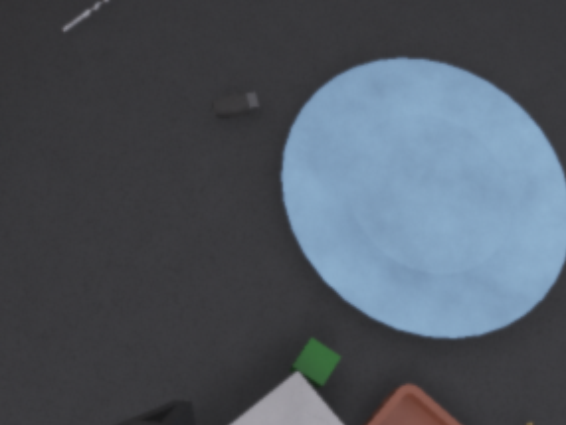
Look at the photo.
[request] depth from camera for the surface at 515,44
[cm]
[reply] About 57.9cm.
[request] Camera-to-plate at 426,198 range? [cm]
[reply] About 48.9cm.
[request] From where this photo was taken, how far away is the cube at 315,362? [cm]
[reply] About 40.5cm.
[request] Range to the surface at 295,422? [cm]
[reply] About 37.0cm.
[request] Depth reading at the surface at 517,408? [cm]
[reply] About 42.8cm.
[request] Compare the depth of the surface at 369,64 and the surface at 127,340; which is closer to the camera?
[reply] The surface at 127,340.
